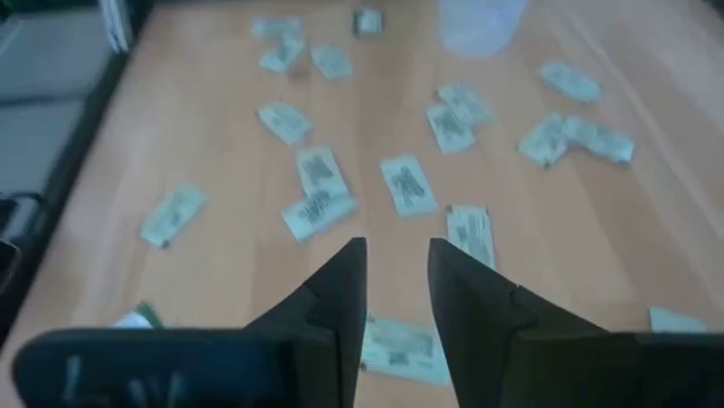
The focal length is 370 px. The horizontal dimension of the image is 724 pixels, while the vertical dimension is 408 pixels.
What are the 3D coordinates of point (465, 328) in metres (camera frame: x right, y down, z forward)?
(0.022, 0.027, 0.078)

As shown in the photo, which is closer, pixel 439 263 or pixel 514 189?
pixel 439 263

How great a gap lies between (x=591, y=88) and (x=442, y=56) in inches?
6.22

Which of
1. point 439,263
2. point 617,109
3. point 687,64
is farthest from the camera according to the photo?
point 687,64

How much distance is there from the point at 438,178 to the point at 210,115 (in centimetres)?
25.2

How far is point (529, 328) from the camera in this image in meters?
0.060

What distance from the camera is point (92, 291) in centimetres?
29.5

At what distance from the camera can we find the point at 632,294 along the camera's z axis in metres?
0.261

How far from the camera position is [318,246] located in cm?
30.2

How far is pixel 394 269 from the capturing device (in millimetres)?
286

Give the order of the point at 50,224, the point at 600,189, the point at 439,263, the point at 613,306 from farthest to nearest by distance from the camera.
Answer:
the point at 50,224 → the point at 600,189 → the point at 613,306 → the point at 439,263

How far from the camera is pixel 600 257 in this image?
10.94 inches

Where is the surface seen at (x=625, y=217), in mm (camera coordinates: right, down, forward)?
(212, 12, 295)

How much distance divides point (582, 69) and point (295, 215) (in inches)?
13.32

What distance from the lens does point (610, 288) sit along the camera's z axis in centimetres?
26.5

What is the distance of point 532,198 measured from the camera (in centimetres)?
31.1

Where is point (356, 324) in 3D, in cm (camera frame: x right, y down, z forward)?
(-0.1, 2.6, 7.7)

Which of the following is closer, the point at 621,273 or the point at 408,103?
the point at 621,273

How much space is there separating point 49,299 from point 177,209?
0.117 metres

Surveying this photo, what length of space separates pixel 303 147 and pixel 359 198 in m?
0.083

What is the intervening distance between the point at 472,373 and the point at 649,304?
0.845ft

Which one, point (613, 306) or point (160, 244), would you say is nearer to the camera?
point (613, 306)

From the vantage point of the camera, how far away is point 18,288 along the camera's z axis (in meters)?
0.297
